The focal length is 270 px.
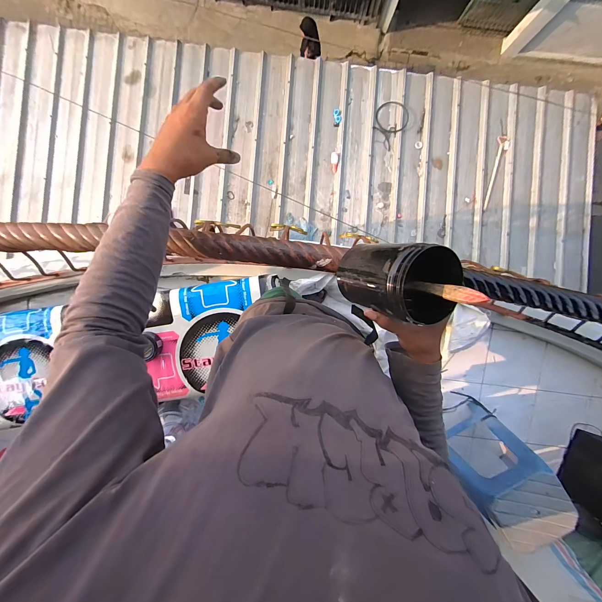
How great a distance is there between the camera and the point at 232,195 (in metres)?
2.337

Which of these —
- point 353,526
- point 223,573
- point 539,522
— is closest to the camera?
point 223,573

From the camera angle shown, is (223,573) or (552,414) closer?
(223,573)

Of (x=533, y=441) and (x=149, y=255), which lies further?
(x=533, y=441)

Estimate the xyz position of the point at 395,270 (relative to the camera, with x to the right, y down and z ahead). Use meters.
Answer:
(0.096, -0.032, 0.279)

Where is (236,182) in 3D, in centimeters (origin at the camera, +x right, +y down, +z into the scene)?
(-54.7, -101.0, 231.7)

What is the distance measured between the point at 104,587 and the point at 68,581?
1.7 centimetres

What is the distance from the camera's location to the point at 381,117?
2352 millimetres

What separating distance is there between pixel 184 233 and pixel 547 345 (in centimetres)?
183.2

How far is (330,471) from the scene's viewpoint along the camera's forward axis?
0.694 feet

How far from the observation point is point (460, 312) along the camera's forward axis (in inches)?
49.74

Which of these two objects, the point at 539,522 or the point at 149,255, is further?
the point at 539,522

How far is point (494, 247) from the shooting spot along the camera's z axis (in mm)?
2403

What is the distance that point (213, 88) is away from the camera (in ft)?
1.232

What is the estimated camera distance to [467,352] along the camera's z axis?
143.5cm

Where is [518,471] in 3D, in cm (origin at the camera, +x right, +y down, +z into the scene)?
(88.6, 69.2, 110.9)

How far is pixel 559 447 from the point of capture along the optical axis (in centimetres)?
152.8

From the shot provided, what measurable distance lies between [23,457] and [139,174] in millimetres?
303

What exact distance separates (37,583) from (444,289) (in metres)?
0.364

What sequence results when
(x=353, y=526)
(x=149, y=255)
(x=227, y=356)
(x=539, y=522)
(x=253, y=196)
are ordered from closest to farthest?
(x=353, y=526), (x=149, y=255), (x=227, y=356), (x=539, y=522), (x=253, y=196)

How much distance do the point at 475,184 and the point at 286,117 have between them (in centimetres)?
172.5

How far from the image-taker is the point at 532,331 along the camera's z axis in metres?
1.416

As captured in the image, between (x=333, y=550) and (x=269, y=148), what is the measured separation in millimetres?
2644
